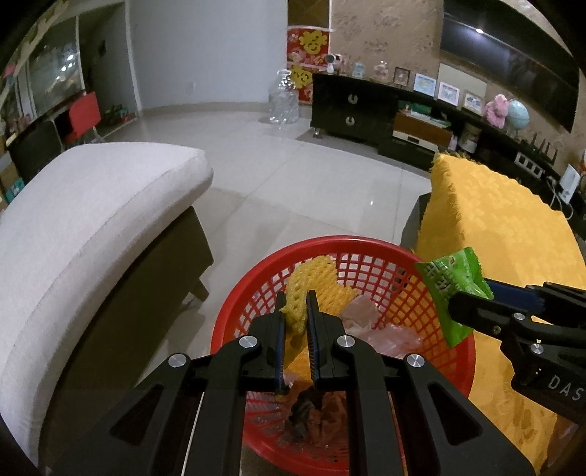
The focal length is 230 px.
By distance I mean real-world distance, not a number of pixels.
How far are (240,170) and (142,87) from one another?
2.762m

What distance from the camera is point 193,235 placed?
0.417 meters

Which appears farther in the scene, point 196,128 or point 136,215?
point 196,128

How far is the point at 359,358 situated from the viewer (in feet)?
0.221

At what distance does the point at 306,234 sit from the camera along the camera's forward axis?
0.788m

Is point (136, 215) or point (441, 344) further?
point (136, 215)

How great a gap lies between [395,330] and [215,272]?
582 millimetres

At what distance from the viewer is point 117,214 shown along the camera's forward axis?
0.752 ft

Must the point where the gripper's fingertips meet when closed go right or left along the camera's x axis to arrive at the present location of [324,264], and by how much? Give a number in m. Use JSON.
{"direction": "right", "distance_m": 0.021}

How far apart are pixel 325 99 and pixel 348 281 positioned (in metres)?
1.257

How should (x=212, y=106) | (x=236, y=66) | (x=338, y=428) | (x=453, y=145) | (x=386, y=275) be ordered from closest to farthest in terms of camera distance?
(x=338, y=428) → (x=386, y=275) → (x=453, y=145) → (x=236, y=66) → (x=212, y=106)

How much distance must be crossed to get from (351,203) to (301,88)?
1.228 m

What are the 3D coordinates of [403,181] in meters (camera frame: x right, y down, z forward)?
(0.573, -0.325, 1.054)

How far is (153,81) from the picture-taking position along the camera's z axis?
1942 mm

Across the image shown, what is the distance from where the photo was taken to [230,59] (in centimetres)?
152.0

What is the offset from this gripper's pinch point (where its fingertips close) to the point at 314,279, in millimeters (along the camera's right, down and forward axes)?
(13, -13, 4)

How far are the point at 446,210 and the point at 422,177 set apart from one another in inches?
38.73

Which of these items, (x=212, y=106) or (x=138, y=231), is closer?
(x=138, y=231)

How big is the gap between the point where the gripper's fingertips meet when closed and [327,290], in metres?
0.025

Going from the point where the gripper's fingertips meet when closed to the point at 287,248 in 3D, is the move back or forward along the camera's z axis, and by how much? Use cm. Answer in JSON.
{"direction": "forward", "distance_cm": 8.2}

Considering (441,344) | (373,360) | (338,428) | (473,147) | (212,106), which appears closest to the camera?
(373,360)

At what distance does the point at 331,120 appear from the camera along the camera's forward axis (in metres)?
1.208

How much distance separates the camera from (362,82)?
3.184 ft

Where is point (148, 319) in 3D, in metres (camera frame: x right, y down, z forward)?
(-0.278, 0.145, 0.351)

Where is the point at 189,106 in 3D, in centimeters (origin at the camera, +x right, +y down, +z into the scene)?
(-118.2, -156.6, 203.0)

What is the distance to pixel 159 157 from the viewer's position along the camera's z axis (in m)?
0.311

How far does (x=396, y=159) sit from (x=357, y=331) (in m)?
1.292
